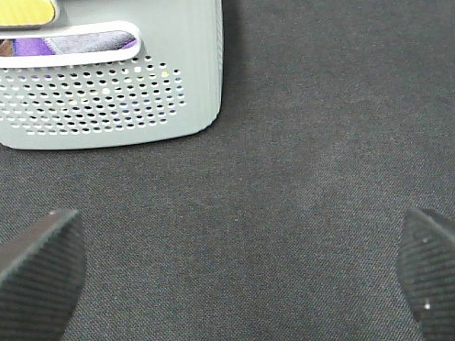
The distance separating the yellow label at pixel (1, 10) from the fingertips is 25.3 centimeters.
